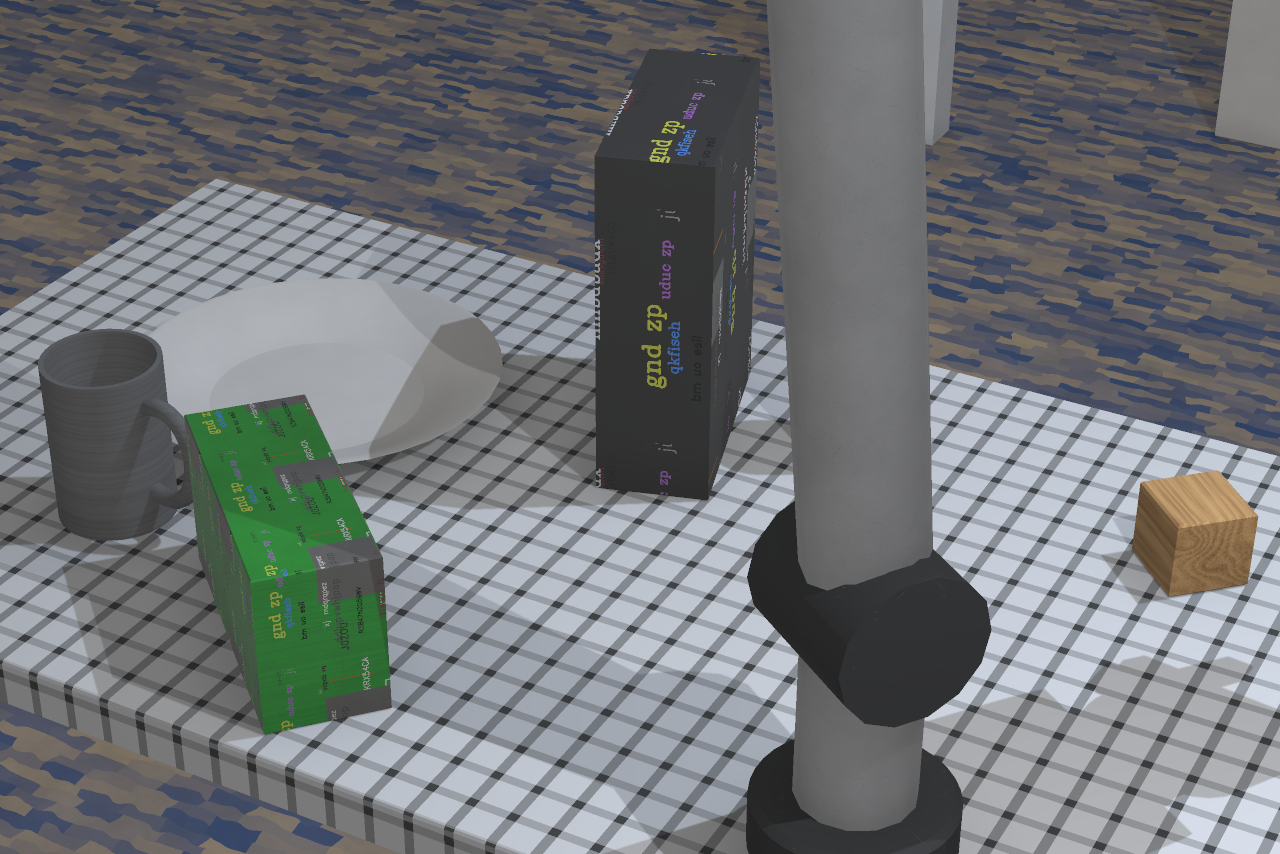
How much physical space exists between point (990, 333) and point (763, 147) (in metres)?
0.58

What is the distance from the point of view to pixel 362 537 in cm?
124.3

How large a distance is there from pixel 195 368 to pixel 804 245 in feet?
2.16

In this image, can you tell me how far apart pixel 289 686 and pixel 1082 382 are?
5.994 ft

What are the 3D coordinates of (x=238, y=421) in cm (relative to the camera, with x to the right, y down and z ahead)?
(-21.4, -0.3, 133.7)

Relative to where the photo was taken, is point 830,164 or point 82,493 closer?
point 830,164

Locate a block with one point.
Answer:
(1194, 533)

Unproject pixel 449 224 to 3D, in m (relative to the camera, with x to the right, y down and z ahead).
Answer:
(-0.248, -0.264, 3.271)

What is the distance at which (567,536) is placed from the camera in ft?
4.63

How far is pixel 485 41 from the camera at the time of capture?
3.79m

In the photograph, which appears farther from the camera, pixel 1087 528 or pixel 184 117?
pixel 184 117

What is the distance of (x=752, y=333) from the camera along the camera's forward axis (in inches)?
63.50

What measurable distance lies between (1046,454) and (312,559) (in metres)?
0.48

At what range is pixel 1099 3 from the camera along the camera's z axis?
12.904 ft

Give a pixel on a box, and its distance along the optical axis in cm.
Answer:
(674, 271), 137.1 cm

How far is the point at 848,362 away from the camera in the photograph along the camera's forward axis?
101.0cm

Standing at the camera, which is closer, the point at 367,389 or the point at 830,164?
the point at 830,164

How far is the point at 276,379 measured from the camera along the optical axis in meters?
1.55

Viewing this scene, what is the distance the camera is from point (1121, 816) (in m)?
1.21
